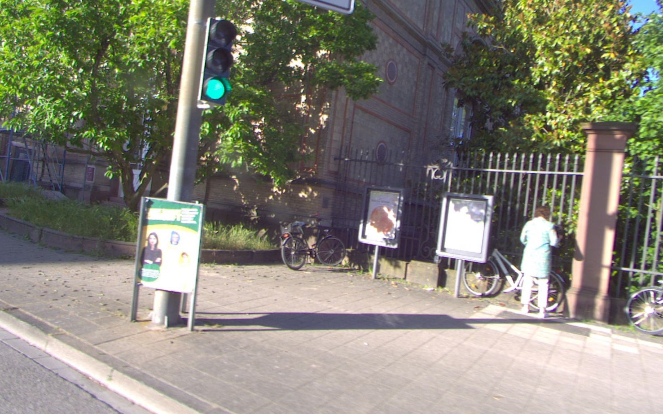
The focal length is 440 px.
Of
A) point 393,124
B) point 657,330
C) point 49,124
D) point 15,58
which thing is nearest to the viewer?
point 657,330

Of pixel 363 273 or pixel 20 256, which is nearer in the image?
pixel 20 256

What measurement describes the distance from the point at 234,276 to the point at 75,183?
12.8 meters

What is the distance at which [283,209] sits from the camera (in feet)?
35.0

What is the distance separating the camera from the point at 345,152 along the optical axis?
1053 cm

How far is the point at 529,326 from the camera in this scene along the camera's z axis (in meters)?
6.35

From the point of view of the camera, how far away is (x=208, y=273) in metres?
7.42

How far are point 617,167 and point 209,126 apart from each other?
669 centimetres

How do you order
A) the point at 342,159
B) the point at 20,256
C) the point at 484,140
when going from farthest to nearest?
the point at 484,140
the point at 342,159
the point at 20,256

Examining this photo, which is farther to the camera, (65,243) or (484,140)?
(484,140)

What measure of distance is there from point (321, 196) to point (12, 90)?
631 centimetres

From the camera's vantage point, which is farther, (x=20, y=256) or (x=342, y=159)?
(x=342, y=159)

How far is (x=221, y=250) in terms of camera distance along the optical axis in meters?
8.42

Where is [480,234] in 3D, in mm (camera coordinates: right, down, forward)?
(2633, 470, 7811)

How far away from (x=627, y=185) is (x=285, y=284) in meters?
6.95

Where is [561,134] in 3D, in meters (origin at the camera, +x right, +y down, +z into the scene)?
(4.66, -1.41, 9.01)

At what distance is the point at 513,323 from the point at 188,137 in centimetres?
512

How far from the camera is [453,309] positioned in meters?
6.81

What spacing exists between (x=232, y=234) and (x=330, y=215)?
235 centimetres

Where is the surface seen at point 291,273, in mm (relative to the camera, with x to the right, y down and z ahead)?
(-738, 1202, 8224)

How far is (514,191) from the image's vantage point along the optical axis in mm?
9935

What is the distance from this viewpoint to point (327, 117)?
33.0 feet

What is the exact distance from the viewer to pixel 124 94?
30.7 feet
